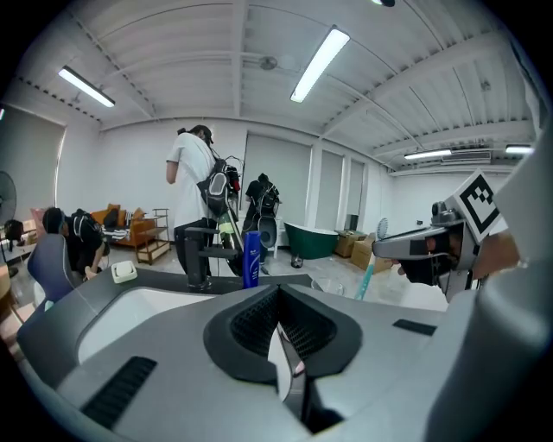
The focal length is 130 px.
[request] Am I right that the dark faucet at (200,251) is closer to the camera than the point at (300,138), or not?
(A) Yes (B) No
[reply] A
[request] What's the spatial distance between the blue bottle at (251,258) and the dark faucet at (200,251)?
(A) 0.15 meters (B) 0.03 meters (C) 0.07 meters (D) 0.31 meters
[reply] A
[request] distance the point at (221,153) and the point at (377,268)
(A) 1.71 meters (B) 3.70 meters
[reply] B
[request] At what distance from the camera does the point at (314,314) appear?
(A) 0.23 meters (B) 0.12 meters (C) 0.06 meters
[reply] C
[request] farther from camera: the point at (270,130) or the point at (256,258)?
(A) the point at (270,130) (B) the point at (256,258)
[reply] A
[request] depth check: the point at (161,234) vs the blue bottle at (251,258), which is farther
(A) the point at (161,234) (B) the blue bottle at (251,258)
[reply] A
